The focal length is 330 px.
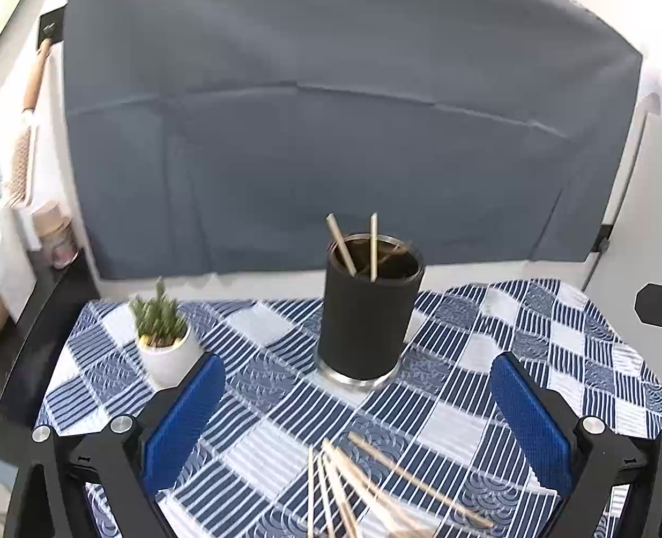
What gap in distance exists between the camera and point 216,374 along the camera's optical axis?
0.108m

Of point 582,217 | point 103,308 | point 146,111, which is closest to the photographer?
point 146,111

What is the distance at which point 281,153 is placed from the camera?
454 mm

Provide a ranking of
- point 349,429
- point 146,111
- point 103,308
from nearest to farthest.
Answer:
point 349,429
point 146,111
point 103,308

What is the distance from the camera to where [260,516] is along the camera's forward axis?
0.805 ft

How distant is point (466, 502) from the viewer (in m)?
0.260

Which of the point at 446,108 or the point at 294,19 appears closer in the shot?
the point at 294,19

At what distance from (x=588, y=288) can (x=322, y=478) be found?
93.8 centimetres

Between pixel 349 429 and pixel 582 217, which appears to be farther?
pixel 582 217

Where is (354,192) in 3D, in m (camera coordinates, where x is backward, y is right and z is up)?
(-0.510, 0.036, 0.121)

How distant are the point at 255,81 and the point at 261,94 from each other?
0.020 meters

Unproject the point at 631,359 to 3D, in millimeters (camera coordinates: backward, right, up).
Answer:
(-415, 570, -181)

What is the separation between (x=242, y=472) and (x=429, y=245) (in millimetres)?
489

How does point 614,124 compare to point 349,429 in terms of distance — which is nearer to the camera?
point 349,429

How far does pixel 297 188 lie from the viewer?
49.1cm

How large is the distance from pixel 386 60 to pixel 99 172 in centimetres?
46.6

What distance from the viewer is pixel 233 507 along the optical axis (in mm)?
249

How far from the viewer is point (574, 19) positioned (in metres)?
0.357

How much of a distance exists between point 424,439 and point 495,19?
618mm

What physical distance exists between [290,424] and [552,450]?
32.3 cm

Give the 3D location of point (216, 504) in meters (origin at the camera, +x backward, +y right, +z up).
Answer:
(-0.248, -0.116, -0.229)

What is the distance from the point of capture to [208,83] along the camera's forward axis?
0.377 m

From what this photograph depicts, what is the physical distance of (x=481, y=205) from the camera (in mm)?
566
